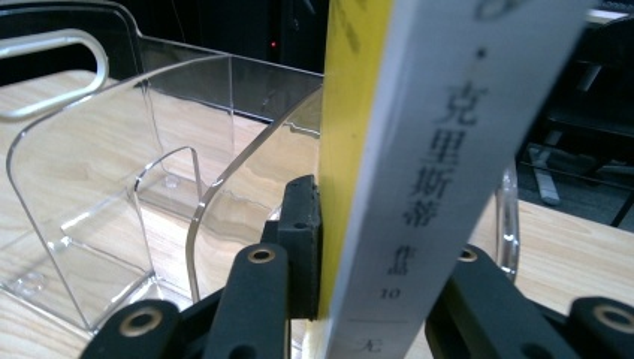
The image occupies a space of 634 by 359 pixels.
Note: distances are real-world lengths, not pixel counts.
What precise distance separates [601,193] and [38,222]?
2.07m

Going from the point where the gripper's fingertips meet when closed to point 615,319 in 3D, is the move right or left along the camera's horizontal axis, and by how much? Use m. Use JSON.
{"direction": "right", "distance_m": 0.042}

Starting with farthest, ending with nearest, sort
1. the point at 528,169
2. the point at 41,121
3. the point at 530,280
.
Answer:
the point at 528,169, the point at 530,280, the point at 41,121

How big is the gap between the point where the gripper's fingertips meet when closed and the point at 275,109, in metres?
0.13

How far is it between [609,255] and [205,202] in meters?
0.34

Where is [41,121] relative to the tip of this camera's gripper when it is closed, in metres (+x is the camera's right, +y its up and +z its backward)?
(-0.116, 0.029, -0.013)

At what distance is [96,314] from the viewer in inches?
7.19

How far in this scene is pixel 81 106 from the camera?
0.14 metres

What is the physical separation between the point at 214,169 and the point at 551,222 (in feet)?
1.01

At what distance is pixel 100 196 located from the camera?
0.533ft

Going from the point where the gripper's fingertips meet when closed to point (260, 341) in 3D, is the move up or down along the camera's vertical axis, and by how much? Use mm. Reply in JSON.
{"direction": "down", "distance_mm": 19}

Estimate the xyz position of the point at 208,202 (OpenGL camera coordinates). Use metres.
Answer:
(-0.035, -0.008, -0.106)

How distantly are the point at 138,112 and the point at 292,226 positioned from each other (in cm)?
13.5

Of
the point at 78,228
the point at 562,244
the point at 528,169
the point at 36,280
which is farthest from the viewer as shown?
the point at 528,169

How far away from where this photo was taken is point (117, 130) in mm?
161

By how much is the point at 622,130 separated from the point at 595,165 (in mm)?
568

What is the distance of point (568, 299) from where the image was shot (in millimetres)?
235

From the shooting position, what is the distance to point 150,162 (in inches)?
7.58

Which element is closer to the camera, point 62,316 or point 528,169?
point 62,316

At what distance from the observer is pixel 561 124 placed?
1.19 meters

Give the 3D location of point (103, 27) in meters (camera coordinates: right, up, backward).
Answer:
(-0.138, 0.099, -0.210)

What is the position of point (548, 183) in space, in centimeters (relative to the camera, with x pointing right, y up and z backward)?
(110.9, -1.9, -154.6)

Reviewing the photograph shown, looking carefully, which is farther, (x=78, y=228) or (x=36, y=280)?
(x=36, y=280)

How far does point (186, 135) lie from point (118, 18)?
0.09m

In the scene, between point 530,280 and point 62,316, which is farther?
point 530,280

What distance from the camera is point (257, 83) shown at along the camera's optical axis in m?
0.22

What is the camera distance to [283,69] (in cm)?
20.9
